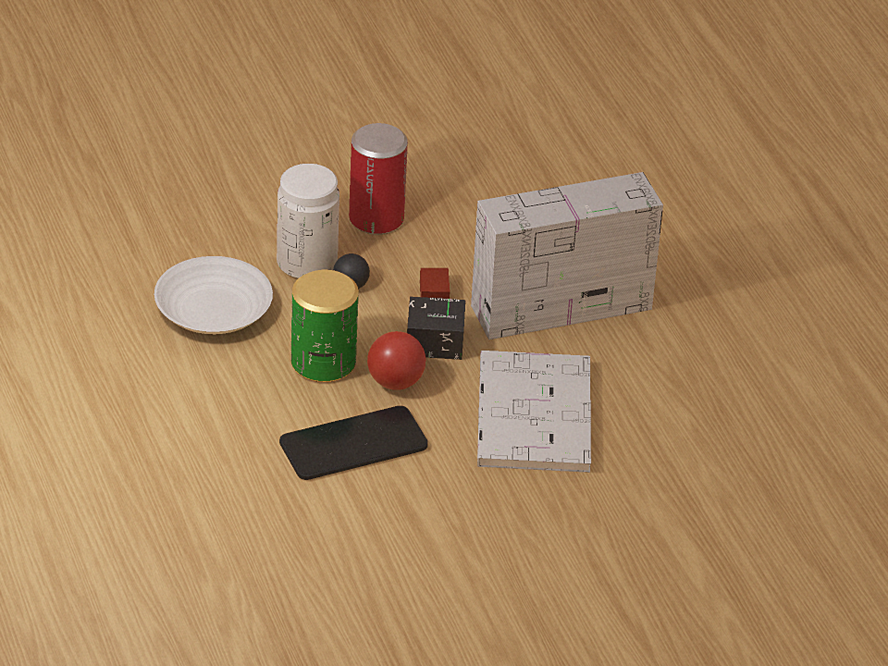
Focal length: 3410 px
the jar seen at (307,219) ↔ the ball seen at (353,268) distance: 0.08 m
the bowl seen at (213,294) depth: 3.95 m
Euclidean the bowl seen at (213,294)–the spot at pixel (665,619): 0.71 m
